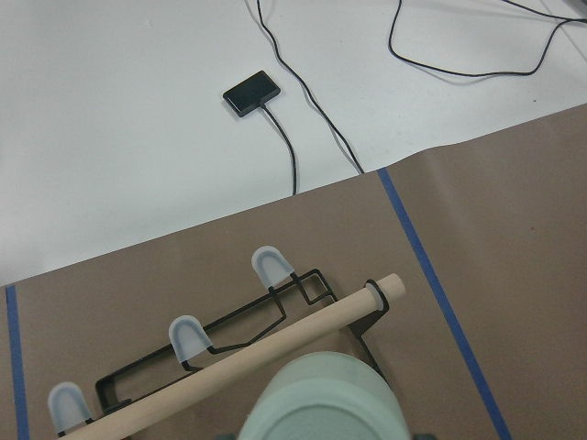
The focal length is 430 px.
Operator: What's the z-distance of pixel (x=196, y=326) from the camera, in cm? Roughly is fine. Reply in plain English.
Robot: Relative to the camera, pixel (x=196, y=326) sits at a depth of 25 centimeters.
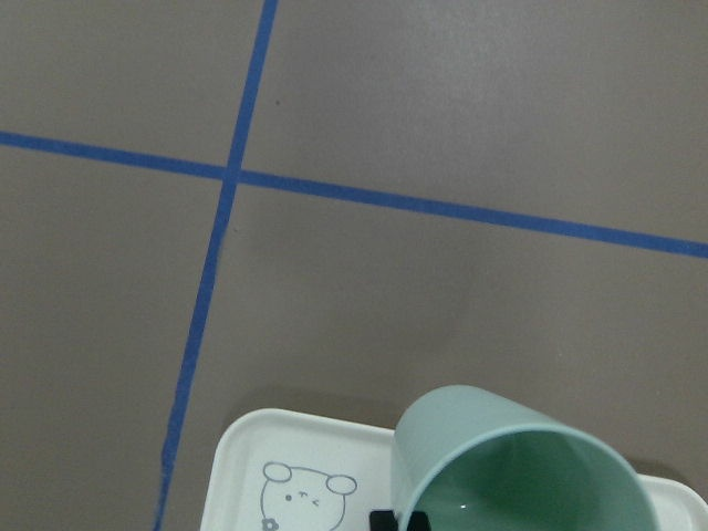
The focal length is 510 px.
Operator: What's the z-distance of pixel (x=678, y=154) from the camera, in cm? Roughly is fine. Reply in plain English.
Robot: Relative to the camera, pixel (x=678, y=154) sits at a depth of 36 centimeters.
